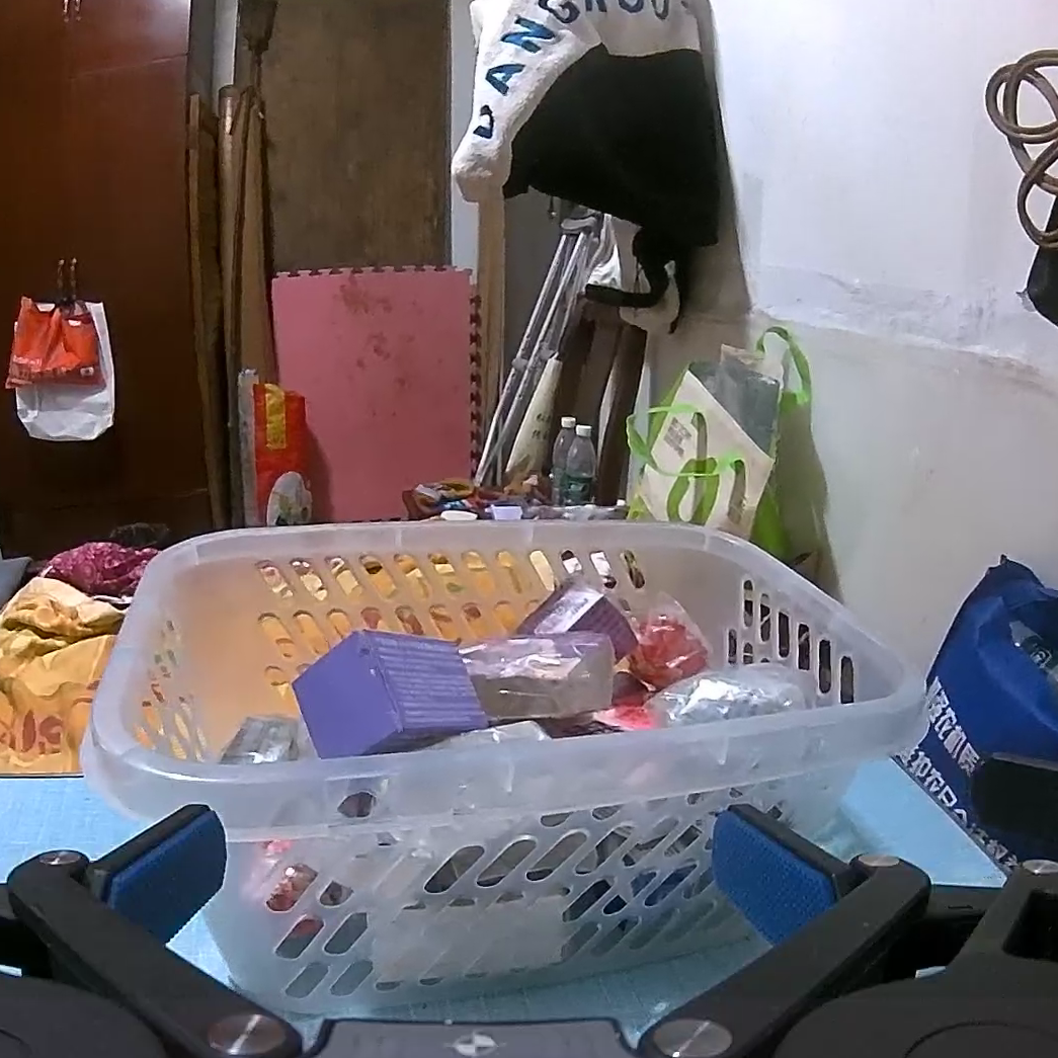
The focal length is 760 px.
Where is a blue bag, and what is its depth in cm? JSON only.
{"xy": [1045, 671], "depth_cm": 57.9}
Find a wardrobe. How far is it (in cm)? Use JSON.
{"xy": [49, 174], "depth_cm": 172.0}
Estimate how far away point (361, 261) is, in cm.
253.1
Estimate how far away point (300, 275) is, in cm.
242.6
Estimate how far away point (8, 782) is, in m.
0.356
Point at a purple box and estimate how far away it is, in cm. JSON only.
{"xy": [387, 697], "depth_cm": 24.6}
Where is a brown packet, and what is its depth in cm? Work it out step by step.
Pixel: (549, 681)
Endpoints: (474, 685), (613, 671)
Span in the image = √((613 − 474)² + (685 − 671)²) = 140 px
True span ≈ 5.6 cm
Distance = focal length × true span / span in the image = 760 × 5.6 / 140 = 30.4 cm
